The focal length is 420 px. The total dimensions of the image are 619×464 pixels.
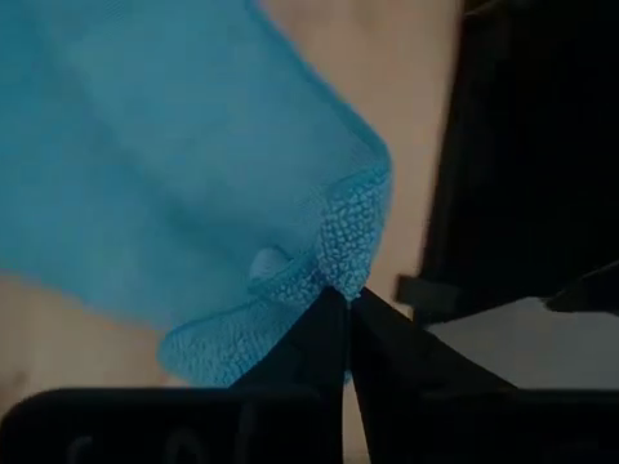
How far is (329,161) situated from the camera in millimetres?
338

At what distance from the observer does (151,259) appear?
11.89 inches

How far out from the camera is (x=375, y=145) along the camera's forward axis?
1.152ft

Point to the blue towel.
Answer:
[342, 251]

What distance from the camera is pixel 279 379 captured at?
0.196 ft

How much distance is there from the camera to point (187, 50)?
0.297 meters

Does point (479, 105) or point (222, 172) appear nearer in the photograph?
point (222, 172)

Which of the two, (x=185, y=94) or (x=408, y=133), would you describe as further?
(x=408, y=133)

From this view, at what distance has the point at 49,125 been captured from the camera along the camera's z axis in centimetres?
27.3

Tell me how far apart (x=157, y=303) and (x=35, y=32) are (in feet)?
0.629

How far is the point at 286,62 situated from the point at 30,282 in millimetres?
241

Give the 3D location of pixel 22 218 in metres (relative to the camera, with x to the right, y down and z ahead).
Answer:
(-0.189, -0.009, 0.274)

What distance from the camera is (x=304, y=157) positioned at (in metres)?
0.331

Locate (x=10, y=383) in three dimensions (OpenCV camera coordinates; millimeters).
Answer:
(-203, 103, 281)

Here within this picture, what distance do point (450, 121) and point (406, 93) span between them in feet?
0.162

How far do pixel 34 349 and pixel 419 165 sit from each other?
0.328 metres

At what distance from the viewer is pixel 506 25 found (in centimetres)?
34.4
